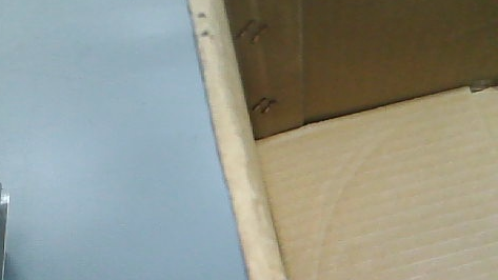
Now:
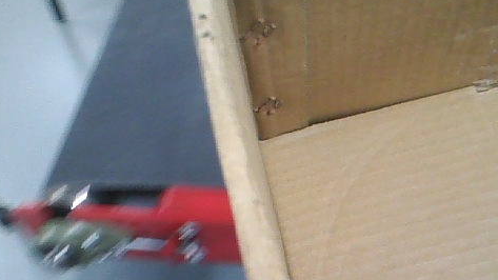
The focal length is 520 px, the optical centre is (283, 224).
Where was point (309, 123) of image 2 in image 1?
[303, 123]
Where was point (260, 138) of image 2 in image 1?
[255, 137]
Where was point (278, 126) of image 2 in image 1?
[273, 126]
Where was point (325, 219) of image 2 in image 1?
[316, 220]
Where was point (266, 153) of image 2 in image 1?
[261, 152]
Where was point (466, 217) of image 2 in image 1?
[453, 219]
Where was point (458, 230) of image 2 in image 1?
[445, 231]
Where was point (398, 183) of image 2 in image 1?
[387, 186]
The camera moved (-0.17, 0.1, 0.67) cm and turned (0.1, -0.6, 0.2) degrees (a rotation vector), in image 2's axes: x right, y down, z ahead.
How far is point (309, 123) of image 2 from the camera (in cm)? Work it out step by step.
In image 1: (303, 123)
Lens distortion: small
Without the rotation = (303, 123) rotated by (-0.1, 0.6, -0.2) degrees = (308, 124)
Shift in x = 308 - 309 = -1 px, too small to triangulate
Depth: about 32.8 cm
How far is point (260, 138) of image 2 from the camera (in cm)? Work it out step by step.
In image 1: (255, 137)
Lens distortion: small
Without the rotation = (255, 137) rotated by (-0.1, 0.6, -0.2) degrees = (260, 138)
Shift in x = 260 - 260 = 0 px, too small to triangulate
Depth: about 32.8 cm
